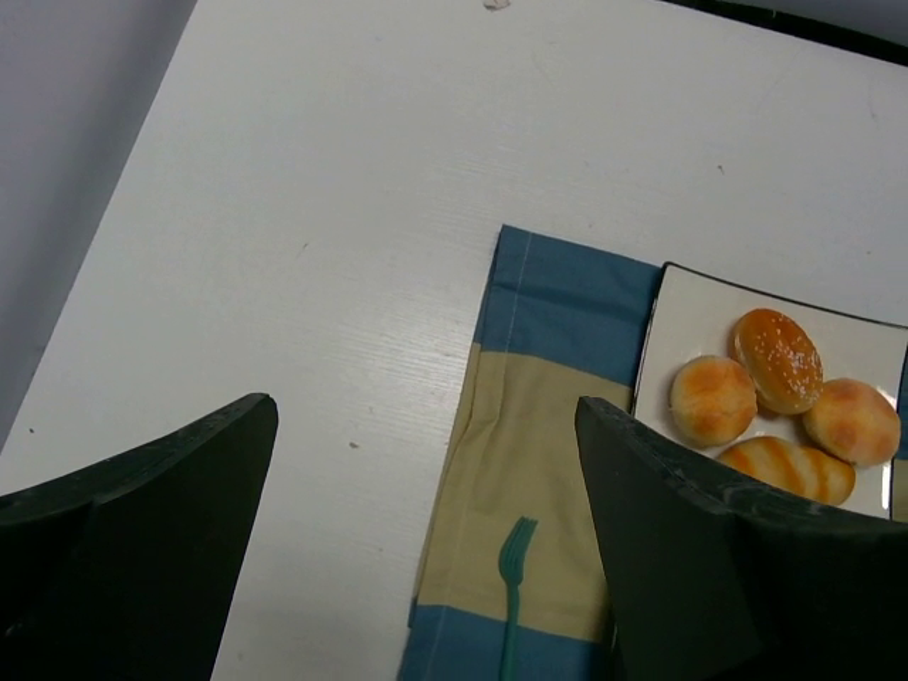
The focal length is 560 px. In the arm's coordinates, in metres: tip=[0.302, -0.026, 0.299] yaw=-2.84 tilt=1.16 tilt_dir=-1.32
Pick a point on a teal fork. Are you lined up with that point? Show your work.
Teal fork: pixel (515, 546)
Where the gripper would land if lowered vertically: (395, 470)
Offset right in the picture ≈ 0.091 m
Offset up in the picture ≈ -0.055 m
Picture right, in the arm's axes = (cos(yaw), sin(yaw)) = (cos(-2.84), sin(-2.84)) = (-0.955, -0.297)
Picture up, in the arm's axes = (-sin(yaw), cos(yaw)) = (0.297, -0.955)
Move = offset right × picture right + offset up × picture up = 0.091 × (-0.955, -0.297) + (-0.055) × (0.297, -0.955) = (-0.103, 0.025) m
New position = tip + move = (0.302, -0.026) + (-0.103, 0.025) = (0.199, -0.001) m
Distance to move = √((-0.103)² + 0.025²) = 0.106 m
Lined up (within 0.02 m)? 0.106 ≥ 0.02, so no
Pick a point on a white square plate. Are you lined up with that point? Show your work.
White square plate: pixel (698, 308)
Where the gripper would land if lowered vertically: (395, 470)
Offset right in the picture ≈ 0.244 m
Offset up in the picture ≈ 0.130 m
Picture right, in the arm's axes = (cos(yaw), sin(yaw)) = (cos(-2.84), sin(-2.84)) = (-0.955, -0.297)
Picture up, in the arm's axes = (-sin(yaw), cos(yaw)) = (0.297, -0.955)
Move = offset right × picture right + offset up × picture up = 0.244 × (-0.955, -0.297) + 0.130 × (0.297, -0.955) = (-0.194, -0.197) m
New position = tip + move = (0.302, -0.026) + (-0.194, -0.197) = (0.108, -0.223) m
Distance to move = √((-0.194)² + (-0.197)²) = 0.276 m
Lined up (within 0.02 m)? 0.276 ≥ 0.02, so no
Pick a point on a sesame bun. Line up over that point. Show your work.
Sesame bun: pixel (853, 422)
Where the gripper would land if lowered vertically: (395, 470)
Offset right in the picture ≈ 0.337 m
Offset up in the picture ≈ 0.033 m
Picture right, in the arm's axes = (cos(yaw), sin(yaw)) = (cos(-2.84), sin(-2.84)) = (-0.955, -0.297)
Picture up, in the arm's axes = (-sin(yaw), cos(yaw)) = (0.297, -0.955)
Move = offset right × picture right + offset up × picture up = 0.337 × (-0.955, -0.297) + 0.033 × (0.297, -0.955) = (-0.312, -0.132) m
New position = tip + move = (0.302, -0.026) + (-0.312, -0.132) = (-0.010, -0.158) m
Distance to move = √((-0.312)² + (-0.132)²) = 0.339 m
Lined up before moving (within 0.02 m)? 0.339 ≥ 0.02, so no
